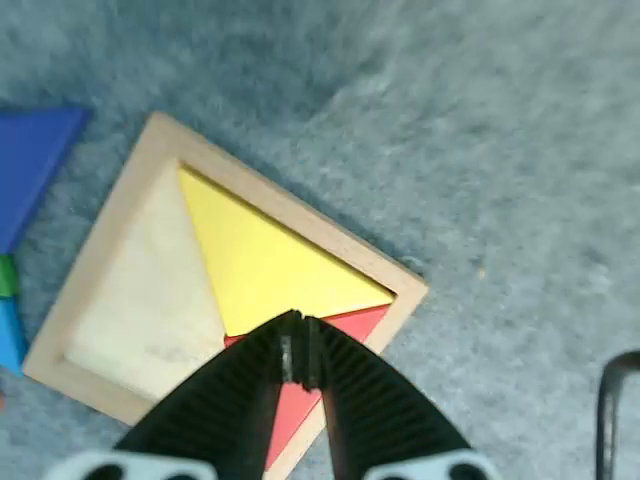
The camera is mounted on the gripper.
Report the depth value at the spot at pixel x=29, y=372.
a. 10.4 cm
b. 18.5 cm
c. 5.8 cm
b
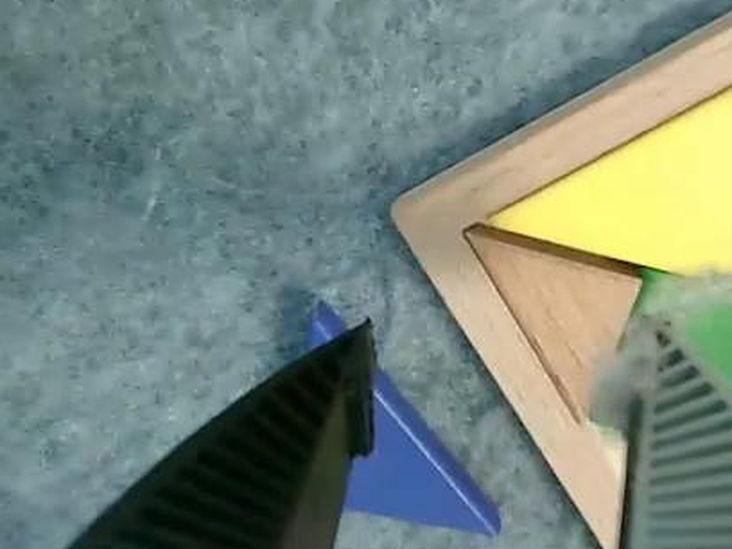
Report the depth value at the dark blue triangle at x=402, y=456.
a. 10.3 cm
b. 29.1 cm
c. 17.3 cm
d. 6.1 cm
c
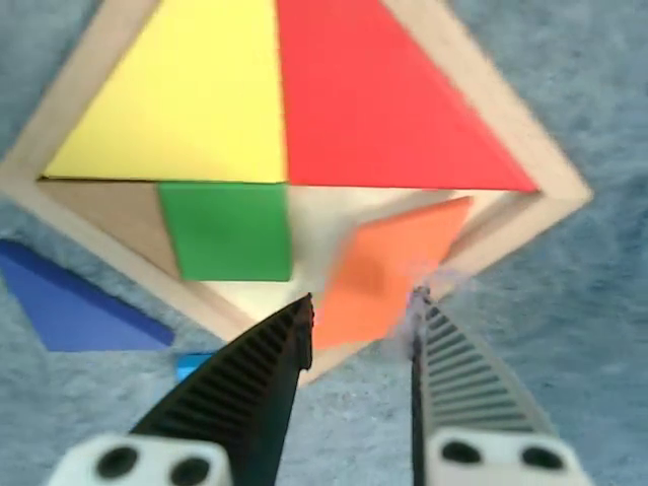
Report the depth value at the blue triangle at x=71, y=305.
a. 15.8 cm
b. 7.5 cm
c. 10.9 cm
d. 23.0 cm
a
